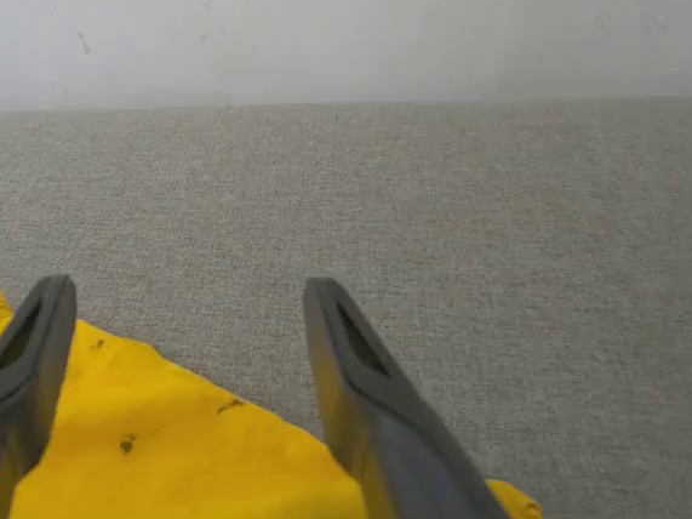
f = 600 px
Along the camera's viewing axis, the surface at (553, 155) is 34cm out.
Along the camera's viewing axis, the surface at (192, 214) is 28cm out.
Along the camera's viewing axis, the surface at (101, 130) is 36cm out.
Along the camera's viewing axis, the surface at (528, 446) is 21cm out.
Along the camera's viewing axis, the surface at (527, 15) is 46cm out.
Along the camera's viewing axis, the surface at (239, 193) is 30cm out.
